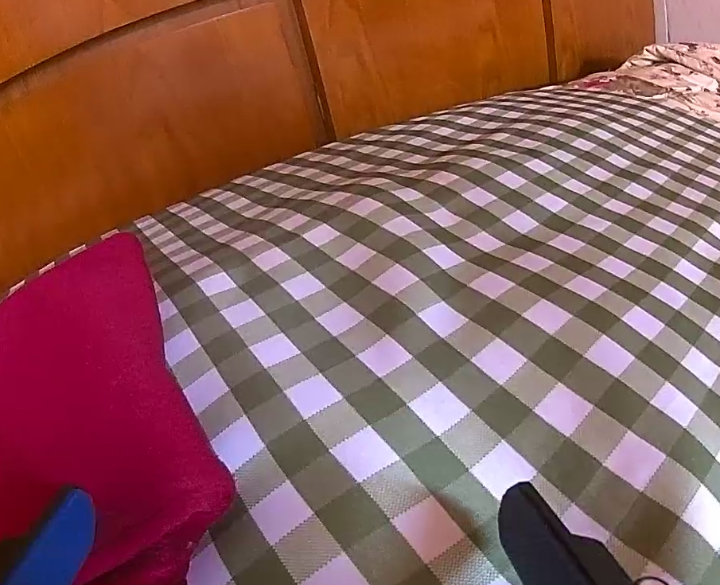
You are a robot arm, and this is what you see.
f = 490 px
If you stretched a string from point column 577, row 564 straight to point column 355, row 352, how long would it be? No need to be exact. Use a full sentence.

The real-world distance between point column 577, row 564 and point column 355, row 352 is approximately 5in.

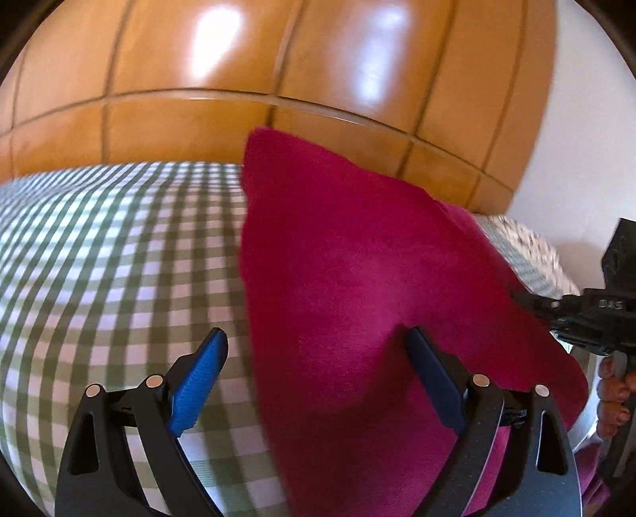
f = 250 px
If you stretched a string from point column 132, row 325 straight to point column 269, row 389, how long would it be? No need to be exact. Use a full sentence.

The real-world distance between point column 132, row 325 and point column 269, row 389 is approximately 4in.

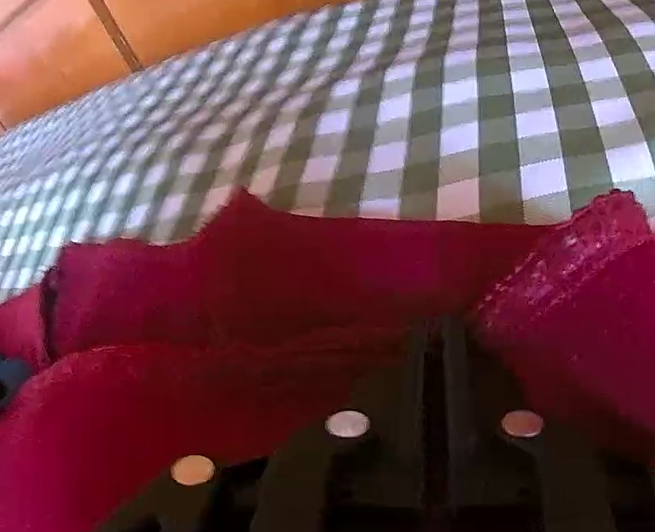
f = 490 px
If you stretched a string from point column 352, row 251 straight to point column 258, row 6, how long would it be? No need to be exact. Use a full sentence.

The real-world distance between point column 352, row 251 and point column 258, row 6 is approximately 15in.

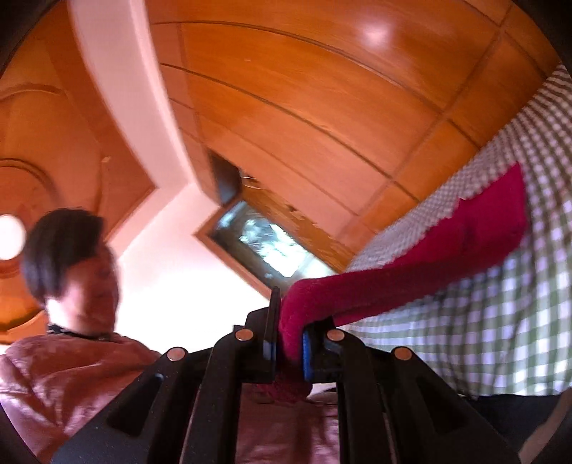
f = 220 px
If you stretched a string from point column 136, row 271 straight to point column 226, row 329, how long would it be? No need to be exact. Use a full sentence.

The real-world distance between point column 136, row 271 and point column 226, row 329 is approximately 63in.

